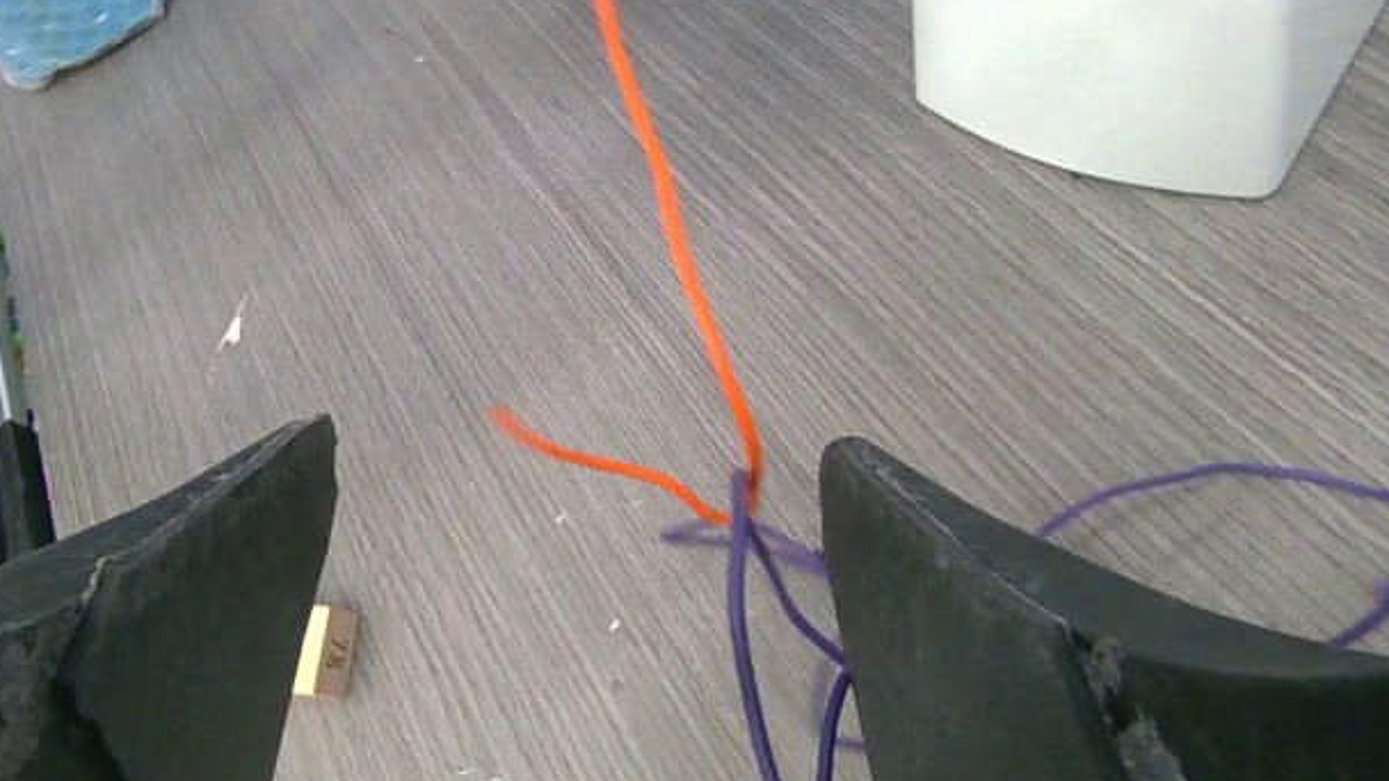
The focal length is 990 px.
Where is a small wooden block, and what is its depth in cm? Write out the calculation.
Position in the image: (327, 654)
Edge pixels: (318, 698), (338, 608)
Apparent size = sqrt((338 - 318)**2 + (698 - 608)**2) = 92 px
Real size ~ 2.5 cm
Depth = focal length * real size / apparent size = 990 * 2.5 / 92 = 26.9 cm
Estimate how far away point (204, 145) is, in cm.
43.2
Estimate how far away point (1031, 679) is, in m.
0.079
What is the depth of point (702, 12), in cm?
33.1
